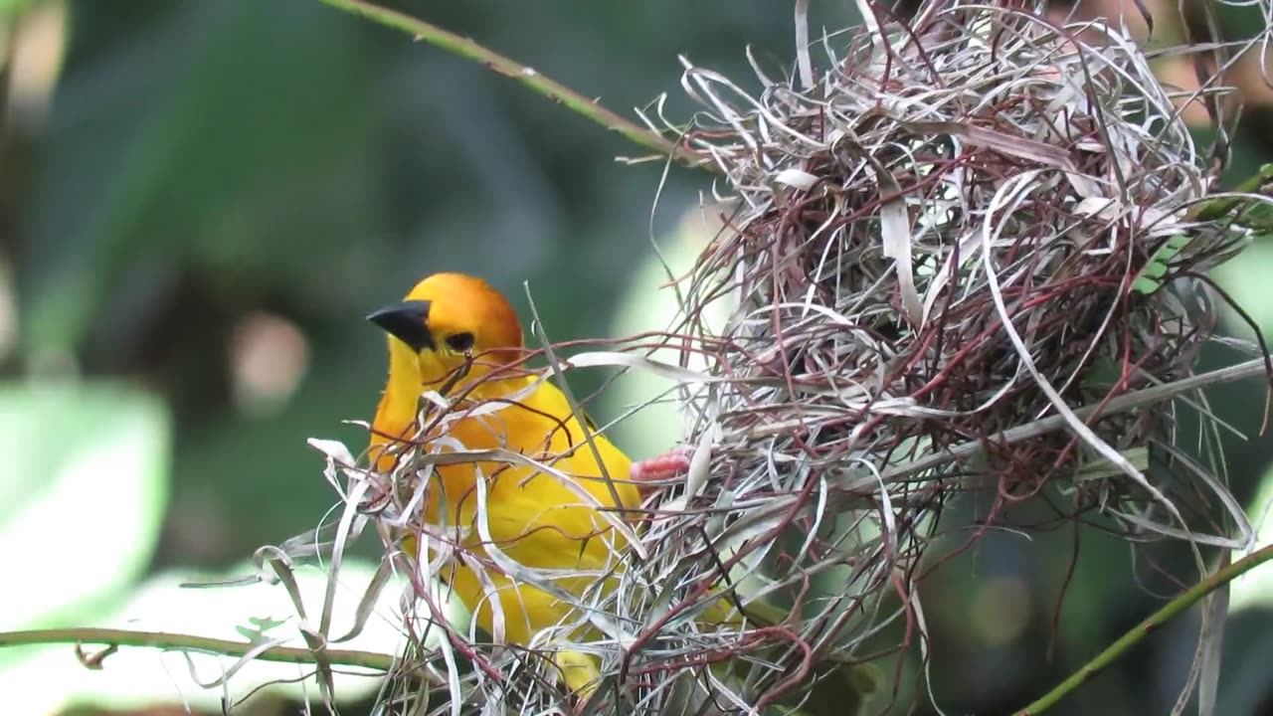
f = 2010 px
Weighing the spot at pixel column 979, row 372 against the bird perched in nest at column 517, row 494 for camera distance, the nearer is the spot at pixel column 979, row 372.
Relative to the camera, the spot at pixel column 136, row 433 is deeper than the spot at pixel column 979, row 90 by 182 millimeters.
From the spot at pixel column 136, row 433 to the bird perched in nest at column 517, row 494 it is 152 millimeters.
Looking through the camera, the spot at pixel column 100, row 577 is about 536 millimeters away.
